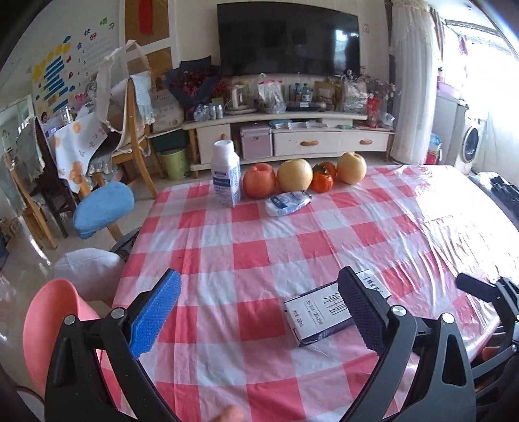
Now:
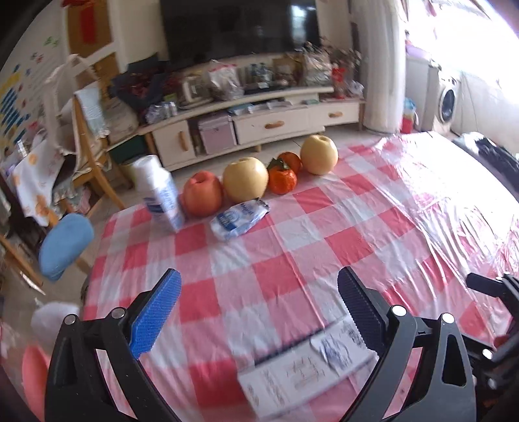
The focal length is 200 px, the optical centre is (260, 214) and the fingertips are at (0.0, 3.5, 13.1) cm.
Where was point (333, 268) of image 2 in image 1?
[356, 245]
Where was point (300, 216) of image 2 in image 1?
[334, 209]
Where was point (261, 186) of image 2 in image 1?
[307, 182]
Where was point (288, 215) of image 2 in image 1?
[325, 207]
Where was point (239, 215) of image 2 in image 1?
[288, 199]
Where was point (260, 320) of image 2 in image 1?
[301, 272]
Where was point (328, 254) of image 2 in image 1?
[353, 236]
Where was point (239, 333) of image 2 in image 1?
[284, 280]
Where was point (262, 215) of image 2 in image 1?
[306, 202]
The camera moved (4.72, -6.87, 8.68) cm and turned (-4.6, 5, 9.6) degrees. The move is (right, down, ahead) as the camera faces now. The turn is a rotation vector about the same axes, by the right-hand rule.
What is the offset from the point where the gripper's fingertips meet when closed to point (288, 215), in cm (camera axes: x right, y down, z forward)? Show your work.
Match in image 1: (325, 207)
Lens distortion: small
Corrected for the turn = (325, 207) rotated by (4.6, -5, -9.6) degrees = (303, 182)
Shift in y = 182 − 215 = -33 px
Pixels from centre = 182 − 214 = -32 px
Depth = (focal length × move down − pixels from centre × move ahead) / shift = (200 × (-6.87) − (-32) × 8.68) / (-33) = (-1374 − (-277.76)) / (-33) = -1096.24 / (-33) = 33.2 cm
Right of the camera = (x − centre x) × depth / focal length = (288 − 260) × 33.2 / 200 = 4.6 cm
Down from the camera = (y − centre y) × depth / focal length = (215 − 214) × 33.2 / 200 = 0.2 cm
From the fingertips = (right, down, depth) − fingertips = (4.6, 0.2, 33.2) − (0.0, 3.5, 13.1) = (4.6, -3.3, 20.1) cm
Is that point where the fingertips would close? no
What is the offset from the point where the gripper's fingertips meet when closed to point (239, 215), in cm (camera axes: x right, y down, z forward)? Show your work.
Match in image 1: (288, 199)
Lens distortion: small
Corrected for the turn = (288, 199) rotated by (4.6, -5, -9.6) degrees = (266, 180)
Shift in y = 180 − 215 = -35 px
Pixels from centre = 180 − 214 = -34 px
Depth = (focal length × move down − pixels from centre × move ahead) / shift = (200 × (-6.87) − (-34) × 8.68) / (-35) = (-1374 − (-295.12)) / (-35) = -1078.88 / (-35) = 30.8 cm
Right of the camera = (x − centre x) × depth / focal length = (239 − 260) × 30.8 / 200 = -3.2 cm
Down from the camera = (y − centre y) × depth / focal length = (215 − 214) × 30.8 / 200 = 0.2 cm
From the fingertips = (right, down, depth) − fingertips = (-3.2, 0.2, 30.8) − (0.0, 3.5, 13.1) = (-3.2, -3.3, 17.7) cm
Is that point where the fingertips would close? no
